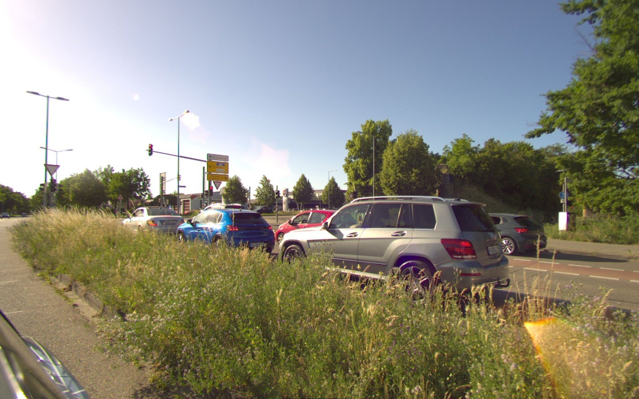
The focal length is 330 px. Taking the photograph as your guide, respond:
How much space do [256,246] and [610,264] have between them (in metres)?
10.8

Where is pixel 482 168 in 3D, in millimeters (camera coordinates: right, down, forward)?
(18695, -3200, 37048)

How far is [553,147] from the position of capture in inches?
1899

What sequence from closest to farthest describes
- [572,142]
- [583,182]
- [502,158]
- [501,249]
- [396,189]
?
[501,249] < [572,142] < [583,182] < [396,189] < [502,158]

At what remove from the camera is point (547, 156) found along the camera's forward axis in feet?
156

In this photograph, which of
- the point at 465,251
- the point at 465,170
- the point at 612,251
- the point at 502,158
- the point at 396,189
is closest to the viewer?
the point at 465,251

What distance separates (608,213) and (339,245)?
698 inches

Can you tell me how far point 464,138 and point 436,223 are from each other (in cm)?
4527

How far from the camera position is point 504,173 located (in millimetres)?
41010

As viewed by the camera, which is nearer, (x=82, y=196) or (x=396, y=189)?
(x=396, y=189)

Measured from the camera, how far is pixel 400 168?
26.1m

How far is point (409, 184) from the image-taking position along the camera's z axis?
25950 mm

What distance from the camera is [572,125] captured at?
1431cm

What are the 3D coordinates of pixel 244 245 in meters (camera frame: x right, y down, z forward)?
(-1.92, 1.24, 9.05)

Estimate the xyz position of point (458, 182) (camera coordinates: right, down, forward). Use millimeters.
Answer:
(15466, -1716, 35614)

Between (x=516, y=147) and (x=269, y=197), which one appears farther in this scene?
(x=269, y=197)

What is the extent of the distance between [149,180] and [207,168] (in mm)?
56155

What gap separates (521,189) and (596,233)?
29.0 meters

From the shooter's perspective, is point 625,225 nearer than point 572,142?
Yes

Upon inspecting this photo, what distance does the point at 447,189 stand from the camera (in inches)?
1072

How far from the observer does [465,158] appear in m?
41.2

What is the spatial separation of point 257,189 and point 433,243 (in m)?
74.7

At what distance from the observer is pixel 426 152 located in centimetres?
2840
